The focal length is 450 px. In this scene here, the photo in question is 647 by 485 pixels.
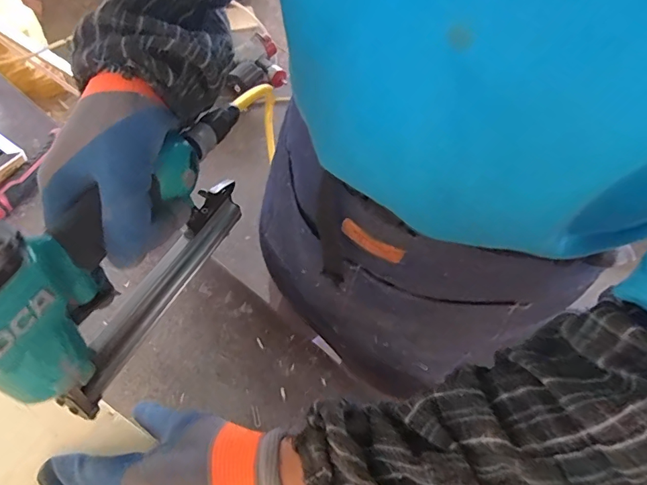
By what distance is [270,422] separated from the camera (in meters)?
0.454

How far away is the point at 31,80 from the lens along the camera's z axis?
1.532 m

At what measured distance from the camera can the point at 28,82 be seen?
1.523 m

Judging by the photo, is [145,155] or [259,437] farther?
[259,437]

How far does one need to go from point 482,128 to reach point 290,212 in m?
0.329

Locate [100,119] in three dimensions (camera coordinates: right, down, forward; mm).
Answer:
(-134, -74, 252)

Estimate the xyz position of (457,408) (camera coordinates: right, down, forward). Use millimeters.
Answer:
(71, 91, 259)

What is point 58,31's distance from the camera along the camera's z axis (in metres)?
2.008

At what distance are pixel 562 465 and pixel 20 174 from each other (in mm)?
640

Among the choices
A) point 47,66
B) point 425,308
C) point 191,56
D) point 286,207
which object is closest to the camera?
point 191,56

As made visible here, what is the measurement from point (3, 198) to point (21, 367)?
43.0 centimetres

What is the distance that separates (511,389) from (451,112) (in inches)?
6.01

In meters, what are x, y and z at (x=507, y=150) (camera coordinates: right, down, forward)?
(0.091, -0.046, 0.252)

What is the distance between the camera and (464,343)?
52.6 cm

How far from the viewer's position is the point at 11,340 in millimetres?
195

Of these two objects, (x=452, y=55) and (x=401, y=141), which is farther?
(x=401, y=141)

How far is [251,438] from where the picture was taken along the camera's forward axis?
29.6 cm

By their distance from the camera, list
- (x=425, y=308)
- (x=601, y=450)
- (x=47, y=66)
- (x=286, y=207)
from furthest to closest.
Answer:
(x=47, y=66) > (x=286, y=207) > (x=425, y=308) > (x=601, y=450)

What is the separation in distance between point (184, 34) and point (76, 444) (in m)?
0.311

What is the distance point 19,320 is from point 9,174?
0.463 metres

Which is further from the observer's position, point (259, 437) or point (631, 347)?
point (259, 437)

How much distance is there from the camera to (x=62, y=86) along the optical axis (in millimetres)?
1644

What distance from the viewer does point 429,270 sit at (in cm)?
42.0
